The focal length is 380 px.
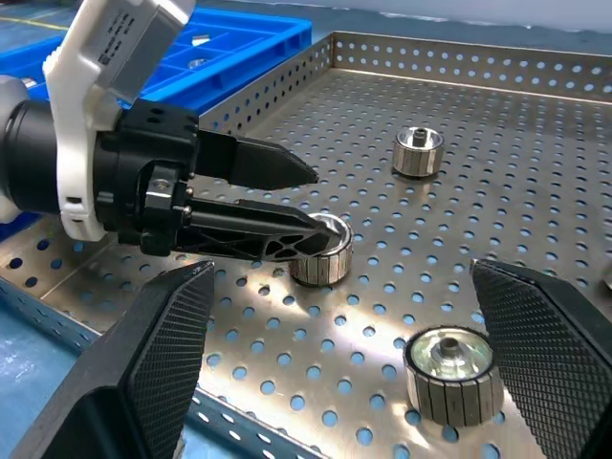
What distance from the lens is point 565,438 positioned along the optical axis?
0.07 metres

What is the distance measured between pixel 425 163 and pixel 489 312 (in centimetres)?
19.7

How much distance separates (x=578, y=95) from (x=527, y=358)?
1.286 feet

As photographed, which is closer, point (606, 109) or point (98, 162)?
point (98, 162)

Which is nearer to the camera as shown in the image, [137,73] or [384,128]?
[137,73]

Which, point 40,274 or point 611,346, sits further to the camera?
point 40,274

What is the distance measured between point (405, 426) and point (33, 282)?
0.677 ft

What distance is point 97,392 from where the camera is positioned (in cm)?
5.7

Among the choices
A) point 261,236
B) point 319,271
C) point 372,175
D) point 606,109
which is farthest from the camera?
point 606,109

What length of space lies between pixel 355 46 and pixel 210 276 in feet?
1.36

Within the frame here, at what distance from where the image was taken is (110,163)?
0.500ft

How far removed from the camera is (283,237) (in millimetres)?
174

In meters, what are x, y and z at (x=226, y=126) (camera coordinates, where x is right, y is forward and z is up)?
(-0.063, 0.323, 0.087)

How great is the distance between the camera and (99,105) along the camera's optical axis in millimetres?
143

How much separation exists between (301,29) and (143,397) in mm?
416

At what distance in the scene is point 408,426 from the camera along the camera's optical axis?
15.5 centimetres

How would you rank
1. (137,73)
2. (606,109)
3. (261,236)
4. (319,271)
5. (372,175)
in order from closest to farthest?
(137,73) → (261,236) → (319,271) → (372,175) → (606,109)

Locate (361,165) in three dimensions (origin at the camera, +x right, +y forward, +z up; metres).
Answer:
(0.050, 0.304, 0.051)

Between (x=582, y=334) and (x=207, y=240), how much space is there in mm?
135

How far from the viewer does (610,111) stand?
347 millimetres

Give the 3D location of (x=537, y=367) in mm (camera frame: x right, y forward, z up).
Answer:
(48, 75, -28)

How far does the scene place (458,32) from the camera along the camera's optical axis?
1.788ft

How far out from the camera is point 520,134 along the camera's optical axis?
32.4cm
